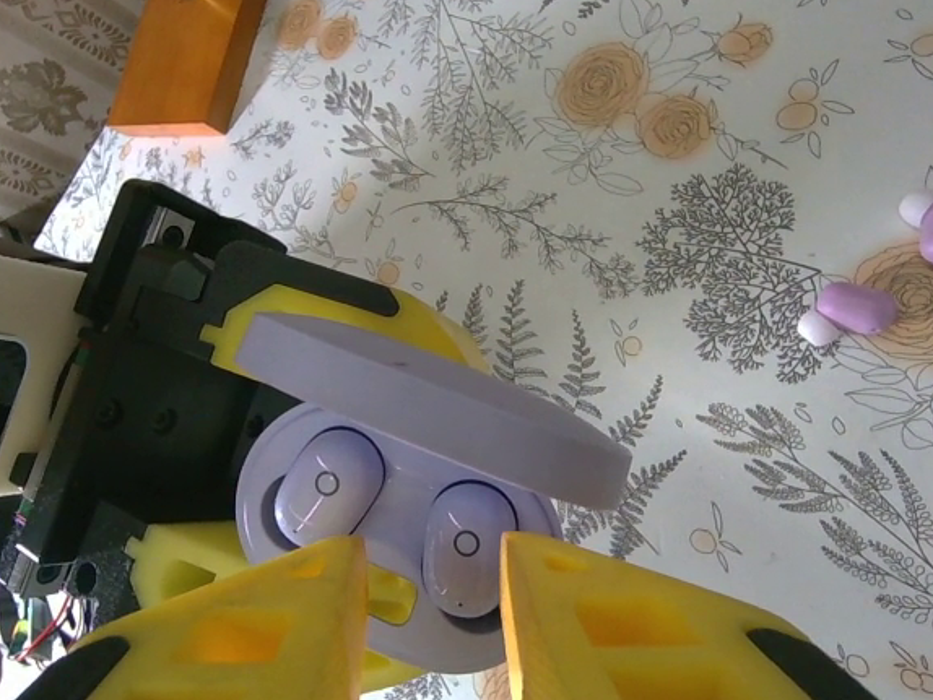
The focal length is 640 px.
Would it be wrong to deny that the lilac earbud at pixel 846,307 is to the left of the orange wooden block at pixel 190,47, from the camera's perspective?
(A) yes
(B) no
(B)
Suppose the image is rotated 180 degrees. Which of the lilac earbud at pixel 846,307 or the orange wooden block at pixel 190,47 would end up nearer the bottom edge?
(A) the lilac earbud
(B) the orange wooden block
(B)
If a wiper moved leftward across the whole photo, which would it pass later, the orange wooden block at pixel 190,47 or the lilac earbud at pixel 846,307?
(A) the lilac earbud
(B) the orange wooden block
(B)
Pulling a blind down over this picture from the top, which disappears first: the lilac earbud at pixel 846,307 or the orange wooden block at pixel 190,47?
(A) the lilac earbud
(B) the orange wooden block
(B)
